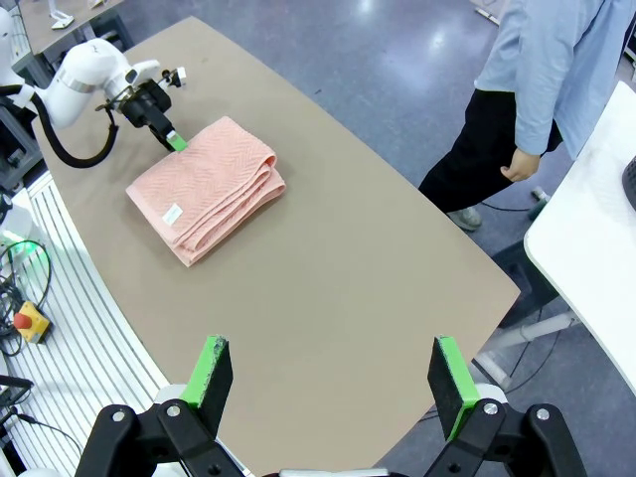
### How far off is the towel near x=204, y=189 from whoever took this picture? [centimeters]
63 centimeters from the camera.

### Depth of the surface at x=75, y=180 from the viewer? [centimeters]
Depth: 70 centimeters.

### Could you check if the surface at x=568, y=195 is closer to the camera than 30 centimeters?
no

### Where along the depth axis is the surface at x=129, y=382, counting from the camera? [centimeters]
68 centimeters.

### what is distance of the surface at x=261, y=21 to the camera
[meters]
Its depth is about 2.23 meters.

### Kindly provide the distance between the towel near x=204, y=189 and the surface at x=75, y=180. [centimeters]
Around 37 centimeters, point to point.

